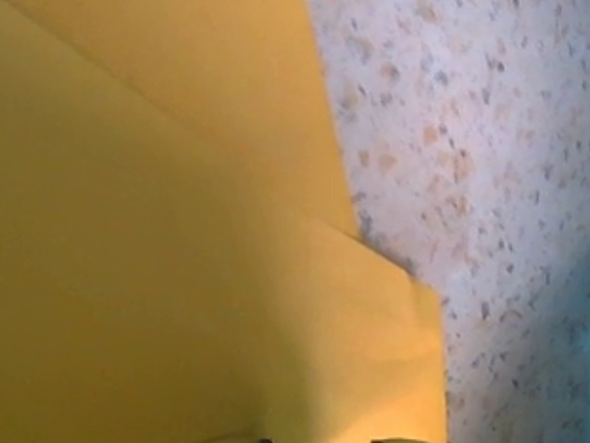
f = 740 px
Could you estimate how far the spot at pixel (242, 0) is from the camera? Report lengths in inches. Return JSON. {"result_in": 3.1}
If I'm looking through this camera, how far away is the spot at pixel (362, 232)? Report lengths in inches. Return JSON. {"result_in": 4.0}
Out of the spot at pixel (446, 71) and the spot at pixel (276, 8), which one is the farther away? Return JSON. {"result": "spot at pixel (446, 71)"}
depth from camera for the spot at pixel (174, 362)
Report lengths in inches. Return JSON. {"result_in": 3.2}
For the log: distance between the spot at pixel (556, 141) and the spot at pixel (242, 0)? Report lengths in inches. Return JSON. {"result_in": 2.8}
